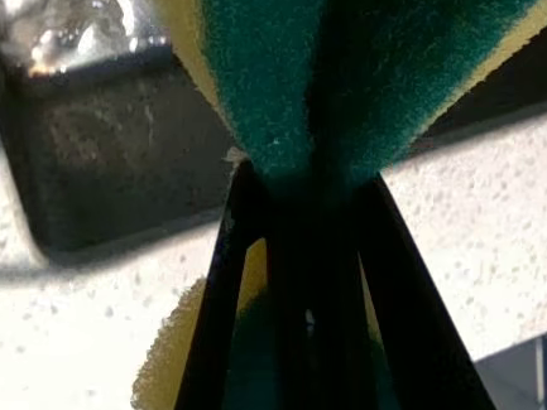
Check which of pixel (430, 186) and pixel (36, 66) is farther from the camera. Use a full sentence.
Between pixel (430, 186) and pixel (36, 66), the greater distance from the camera belongs to pixel (36, 66).
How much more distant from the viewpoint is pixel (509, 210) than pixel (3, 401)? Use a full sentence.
The range offset of pixel (509, 210) beyond pixel (3, 401) is 2.3 in.
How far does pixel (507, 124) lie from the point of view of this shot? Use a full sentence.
The camera is separated from pixel (507, 124) by 12.8 in.
